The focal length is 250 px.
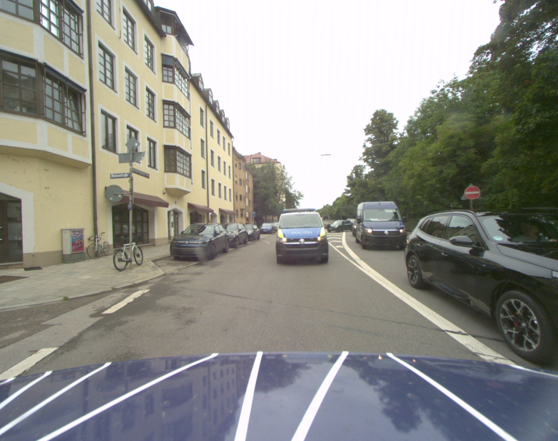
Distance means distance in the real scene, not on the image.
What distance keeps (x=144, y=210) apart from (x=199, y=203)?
872 cm

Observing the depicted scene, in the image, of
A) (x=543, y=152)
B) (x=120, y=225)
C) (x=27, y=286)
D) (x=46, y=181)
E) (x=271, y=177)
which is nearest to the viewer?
(x=27, y=286)

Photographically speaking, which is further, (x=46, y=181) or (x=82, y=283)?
(x=46, y=181)

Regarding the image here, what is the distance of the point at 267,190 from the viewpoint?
57.8 meters

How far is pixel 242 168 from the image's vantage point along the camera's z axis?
145 feet

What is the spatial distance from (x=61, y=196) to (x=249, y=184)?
4514 cm

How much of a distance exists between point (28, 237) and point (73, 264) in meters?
1.71

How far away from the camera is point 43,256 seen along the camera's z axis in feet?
27.1

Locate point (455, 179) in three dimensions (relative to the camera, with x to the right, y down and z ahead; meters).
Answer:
(15.14, -3.49, 23.09)

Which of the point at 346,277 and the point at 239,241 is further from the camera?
the point at 239,241

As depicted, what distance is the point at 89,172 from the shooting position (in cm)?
1049

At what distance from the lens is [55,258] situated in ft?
28.6

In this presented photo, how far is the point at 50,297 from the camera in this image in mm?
5801

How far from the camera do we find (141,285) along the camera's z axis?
698 centimetres

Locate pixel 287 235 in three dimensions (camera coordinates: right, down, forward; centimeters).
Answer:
(27, 55, 923)

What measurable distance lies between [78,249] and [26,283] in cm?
282

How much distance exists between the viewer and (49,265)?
8.46 m

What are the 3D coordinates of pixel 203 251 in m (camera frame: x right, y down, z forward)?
(-3.25, 1.32, 10.49)

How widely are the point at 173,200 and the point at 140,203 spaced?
5.62m

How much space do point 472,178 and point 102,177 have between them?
24380mm

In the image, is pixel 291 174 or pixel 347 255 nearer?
pixel 347 255

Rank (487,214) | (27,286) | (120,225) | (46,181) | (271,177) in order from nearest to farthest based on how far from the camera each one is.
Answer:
(27,286) → (46,181) → (120,225) → (487,214) → (271,177)

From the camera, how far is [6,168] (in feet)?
25.2
